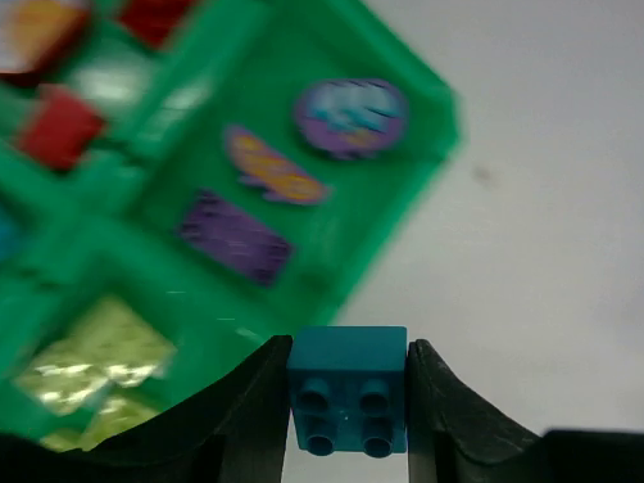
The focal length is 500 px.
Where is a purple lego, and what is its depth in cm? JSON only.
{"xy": [218, 229], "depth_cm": 28.6}
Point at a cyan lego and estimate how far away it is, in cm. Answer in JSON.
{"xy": [347, 370], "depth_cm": 12.4}
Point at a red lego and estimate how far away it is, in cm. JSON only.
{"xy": [55, 139], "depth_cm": 21.9}
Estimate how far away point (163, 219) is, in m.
0.280
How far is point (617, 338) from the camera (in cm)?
43.4
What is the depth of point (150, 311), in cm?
28.4
